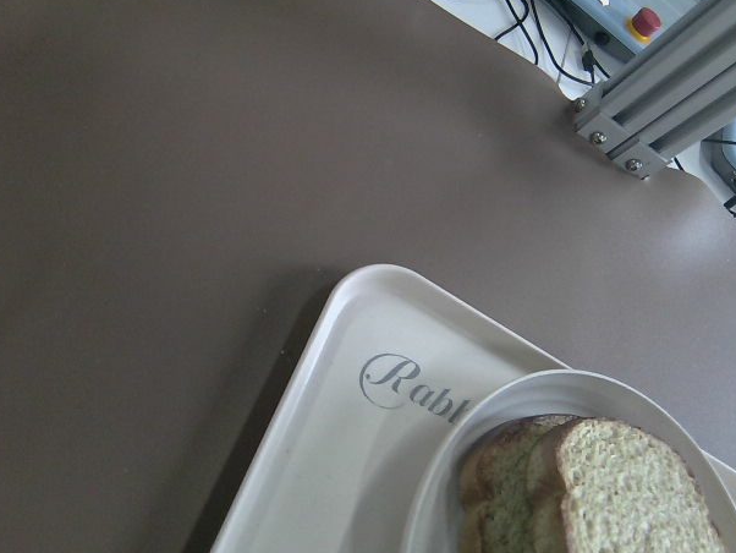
Prompt: Is the separation between the surface at column 494, row 164 and the camera under 14cm? Return JSON.
Response: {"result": false}

Prompt: What's the as-the-crow-flies distance from the surface at column 494, row 164 to the surface at column 193, row 157? Answer in cm. Return JSON.
Response: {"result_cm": 17.2}

Prompt: Distance of the surface at column 220, row 326 from the lens? Answer in cm. Return JSON.
Response: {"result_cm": 23.4}

Prompt: is the camera less than 10cm away from the surface at column 193, row 157
Return JSON.
Response: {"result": false}

Prompt: What distance separates the surface at column 146, row 55 from the camera? Answer in cm. Return JSON.
Response: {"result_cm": 26.6}

Prompt: What distance is there between the surface at column 146, row 55 and the surface at column 184, row 393? Answer in cm. Return JSON.
Response: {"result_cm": 15.8}

